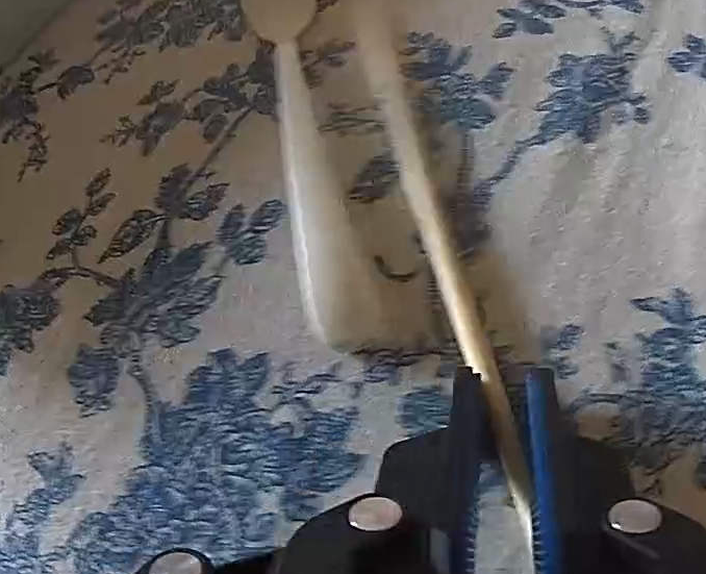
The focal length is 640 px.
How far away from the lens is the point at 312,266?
147 millimetres

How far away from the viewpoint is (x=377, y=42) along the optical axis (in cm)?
18.4

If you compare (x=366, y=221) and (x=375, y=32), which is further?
(x=375, y=32)

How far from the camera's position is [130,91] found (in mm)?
195

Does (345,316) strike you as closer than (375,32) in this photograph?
Yes

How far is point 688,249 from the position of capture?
0.135 m

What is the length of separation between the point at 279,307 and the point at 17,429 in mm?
79

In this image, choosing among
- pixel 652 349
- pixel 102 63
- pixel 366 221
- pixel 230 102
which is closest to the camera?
pixel 652 349

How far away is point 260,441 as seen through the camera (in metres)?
0.136

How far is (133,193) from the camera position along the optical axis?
17.4cm

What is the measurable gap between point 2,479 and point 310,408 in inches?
3.43

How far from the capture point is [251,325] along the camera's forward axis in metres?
0.149

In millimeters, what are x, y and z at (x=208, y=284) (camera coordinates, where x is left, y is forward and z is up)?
(36, 156, 0)

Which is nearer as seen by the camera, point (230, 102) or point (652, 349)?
point (652, 349)

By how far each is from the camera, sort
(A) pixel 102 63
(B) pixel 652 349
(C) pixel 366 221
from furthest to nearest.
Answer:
(A) pixel 102 63, (C) pixel 366 221, (B) pixel 652 349

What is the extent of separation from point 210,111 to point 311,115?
0.033 metres

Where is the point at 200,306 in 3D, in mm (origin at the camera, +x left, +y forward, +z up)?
(37, 154, -5)

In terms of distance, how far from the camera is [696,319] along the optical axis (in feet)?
0.417

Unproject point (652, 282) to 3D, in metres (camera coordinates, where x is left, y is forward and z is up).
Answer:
(-0.067, 0.133, 0.000)

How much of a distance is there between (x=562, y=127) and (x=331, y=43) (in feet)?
0.250

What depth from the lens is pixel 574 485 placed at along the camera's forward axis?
0.085 metres

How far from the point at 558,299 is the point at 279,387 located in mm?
65

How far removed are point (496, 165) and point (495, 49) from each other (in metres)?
0.043
